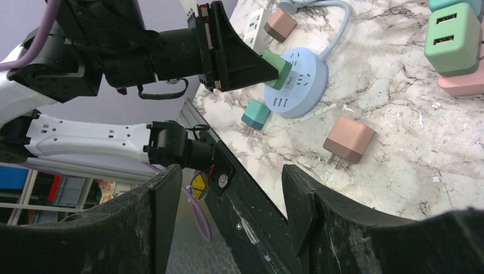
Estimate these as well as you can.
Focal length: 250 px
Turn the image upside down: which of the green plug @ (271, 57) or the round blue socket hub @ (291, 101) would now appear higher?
the round blue socket hub
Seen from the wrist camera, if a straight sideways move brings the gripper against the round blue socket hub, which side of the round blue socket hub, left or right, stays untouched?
right
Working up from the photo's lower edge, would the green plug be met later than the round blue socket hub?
yes
